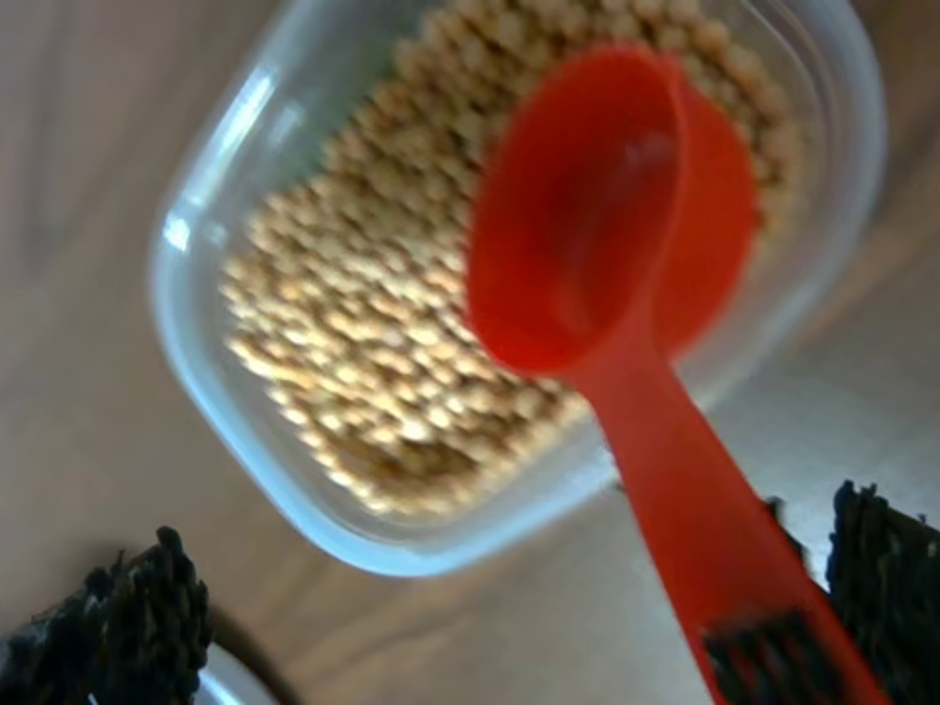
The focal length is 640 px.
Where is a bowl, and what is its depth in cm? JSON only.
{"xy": [318, 61], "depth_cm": 14.5}
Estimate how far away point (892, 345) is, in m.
0.171
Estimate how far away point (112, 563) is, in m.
0.297
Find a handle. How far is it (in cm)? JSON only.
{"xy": [731, 570], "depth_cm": 8.4}
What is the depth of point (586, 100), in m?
0.135
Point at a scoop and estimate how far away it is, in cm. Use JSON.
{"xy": [566, 224], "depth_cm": 14.8}
